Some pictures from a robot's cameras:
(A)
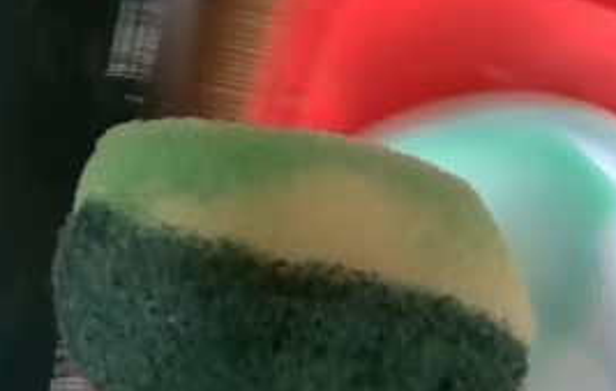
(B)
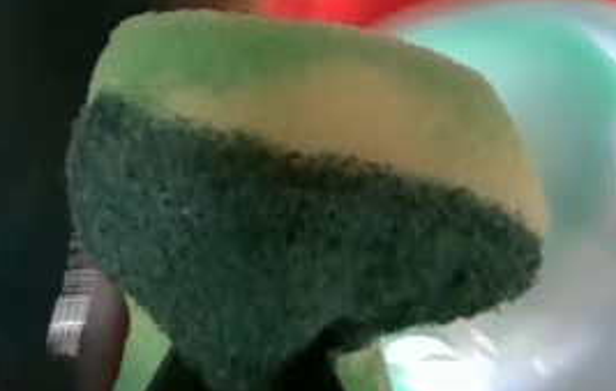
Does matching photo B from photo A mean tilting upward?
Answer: No.
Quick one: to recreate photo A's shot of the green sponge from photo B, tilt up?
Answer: Yes.
